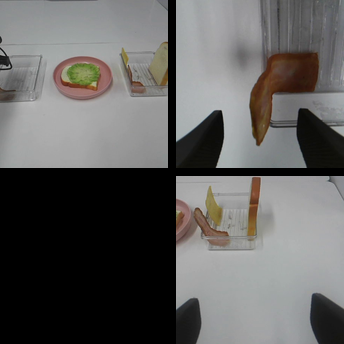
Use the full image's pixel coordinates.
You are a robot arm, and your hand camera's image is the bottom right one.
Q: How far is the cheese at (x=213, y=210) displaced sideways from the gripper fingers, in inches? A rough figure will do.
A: left 4 in
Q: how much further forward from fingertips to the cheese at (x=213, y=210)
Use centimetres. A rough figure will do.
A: around 43 cm
